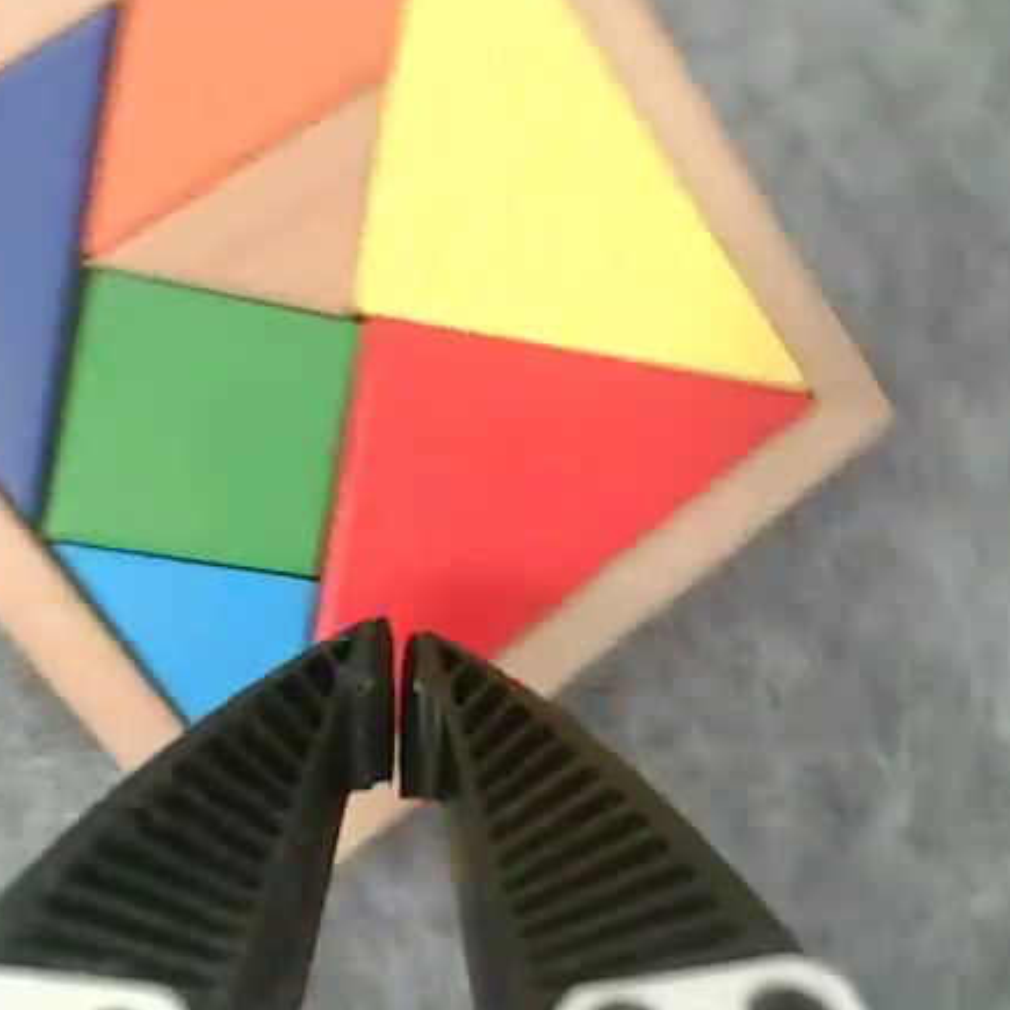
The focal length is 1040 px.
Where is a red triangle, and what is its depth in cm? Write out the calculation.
Location: (505, 463)
Opposite edges: (543, 616), (587, 355)
Size in pixels = sqrt((587 - 543)^2 + (616 - 355)^2) = 265 px
Physical size ≈ 3.9 cm
Depth = focal length * physical size / size in pixels = 1040 * 3.9 / 265 = 15.3 cm
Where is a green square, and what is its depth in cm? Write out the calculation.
Location: (205, 405)
Opposite edges: (68, 403), (334, 445)
Size in pixels = sqrt((334 - 68)^2 + (445 - 403)^2) = 269 px
Physical size ≈ 3.6 cm
Depth = focal length * physical size / size in pixels = 1040 * 3.6 / 269 = 13.9 cm
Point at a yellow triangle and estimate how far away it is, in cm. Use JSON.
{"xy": [530, 212], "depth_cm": 15.1}
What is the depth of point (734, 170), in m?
0.159
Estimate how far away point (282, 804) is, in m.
0.098
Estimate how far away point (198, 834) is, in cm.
9.1
